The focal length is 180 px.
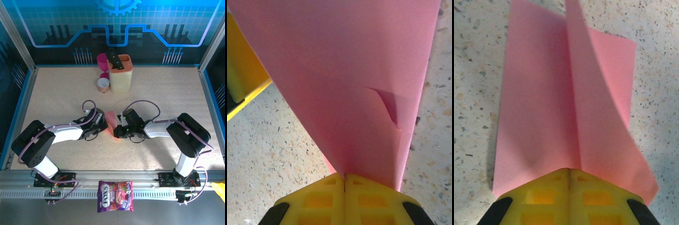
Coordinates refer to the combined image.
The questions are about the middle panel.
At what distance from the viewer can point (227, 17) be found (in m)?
0.067

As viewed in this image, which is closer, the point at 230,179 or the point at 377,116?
the point at 377,116

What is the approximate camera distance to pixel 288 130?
13.5 centimetres

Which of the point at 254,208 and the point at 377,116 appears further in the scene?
the point at 254,208

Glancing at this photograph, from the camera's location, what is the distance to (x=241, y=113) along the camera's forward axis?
0.184 meters

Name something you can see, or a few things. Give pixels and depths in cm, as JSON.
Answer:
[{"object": "small dent", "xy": [386, 104], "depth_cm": 7.7}, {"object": "sheet", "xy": [342, 61], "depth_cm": 7.9}]

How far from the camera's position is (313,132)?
9.2cm

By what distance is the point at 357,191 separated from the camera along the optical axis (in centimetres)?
7.1

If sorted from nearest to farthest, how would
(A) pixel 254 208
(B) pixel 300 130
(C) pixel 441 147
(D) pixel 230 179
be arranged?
(C) pixel 441 147 → (B) pixel 300 130 → (A) pixel 254 208 → (D) pixel 230 179

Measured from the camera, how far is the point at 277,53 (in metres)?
0.078

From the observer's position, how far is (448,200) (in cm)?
6.9

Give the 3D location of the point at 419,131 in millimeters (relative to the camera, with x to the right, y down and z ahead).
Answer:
(33, 8, 75)

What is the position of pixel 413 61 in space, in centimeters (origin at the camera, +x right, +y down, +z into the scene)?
(2.9, -2.0, 7.1)

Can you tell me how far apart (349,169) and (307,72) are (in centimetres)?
4.9

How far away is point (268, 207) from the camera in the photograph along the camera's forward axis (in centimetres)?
16.0

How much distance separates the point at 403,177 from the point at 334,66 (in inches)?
2.27

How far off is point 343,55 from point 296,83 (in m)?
0.024

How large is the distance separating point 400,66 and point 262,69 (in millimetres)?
55
